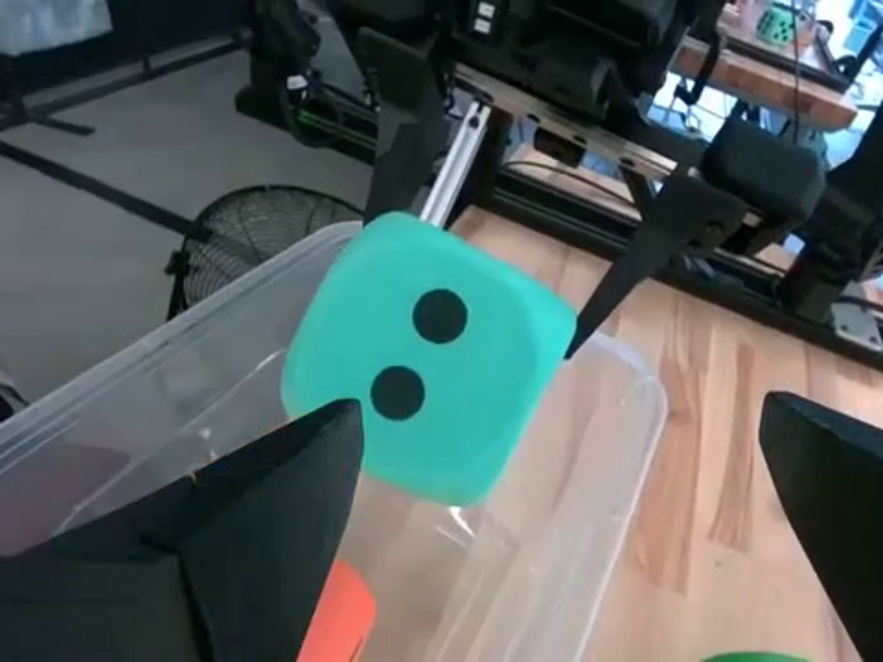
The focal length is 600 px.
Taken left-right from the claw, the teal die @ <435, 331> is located 37 millimetres to the left.
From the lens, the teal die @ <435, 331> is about 187 millimetres away.
